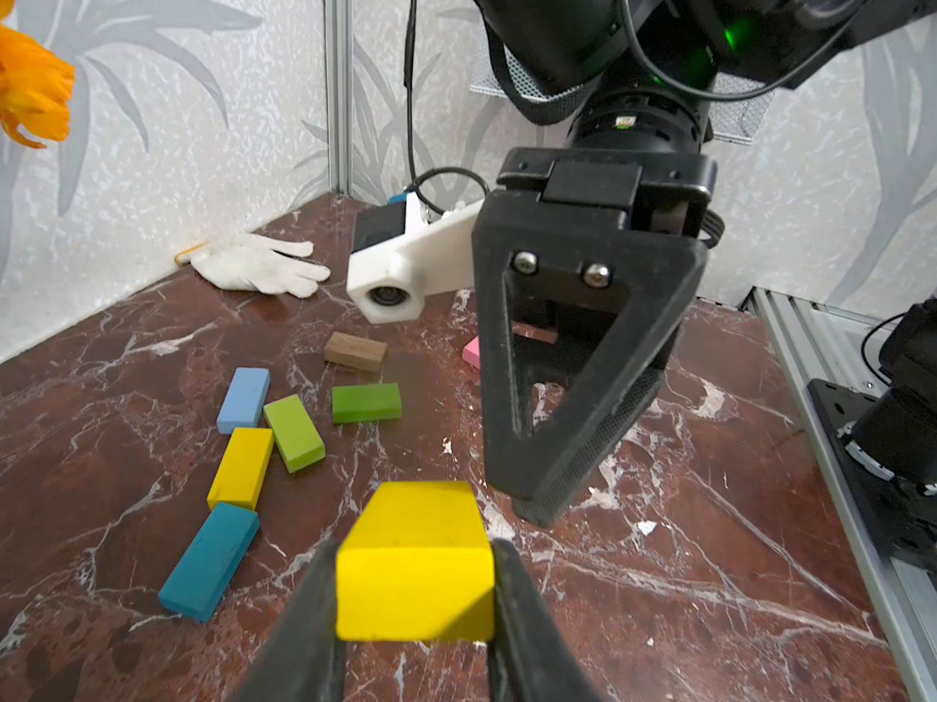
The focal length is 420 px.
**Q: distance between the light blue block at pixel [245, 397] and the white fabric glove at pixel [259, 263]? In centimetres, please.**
22.6 centimetres.

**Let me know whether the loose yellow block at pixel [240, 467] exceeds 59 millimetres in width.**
No.

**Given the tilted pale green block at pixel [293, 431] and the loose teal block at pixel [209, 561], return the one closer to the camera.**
The loose teal block.

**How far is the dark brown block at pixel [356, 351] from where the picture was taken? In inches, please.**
16.7 inches.

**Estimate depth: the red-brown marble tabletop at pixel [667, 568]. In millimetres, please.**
301 millimetres.

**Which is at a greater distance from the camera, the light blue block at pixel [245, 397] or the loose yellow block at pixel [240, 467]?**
The light blue block.

